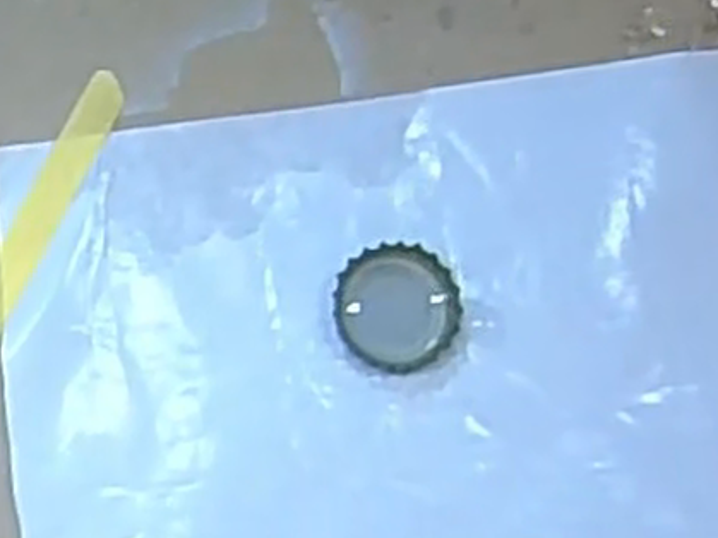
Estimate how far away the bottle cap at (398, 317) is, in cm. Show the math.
Edges: (399, 243), (399, 375)
Real size: about 3.0 cm
Apparent size = 375 - 243 = 132 px
Focal length: about 1340 px
Depth = focal length * real size / apparent size = 1340 * 3.0 / 132 = 30.5 cm
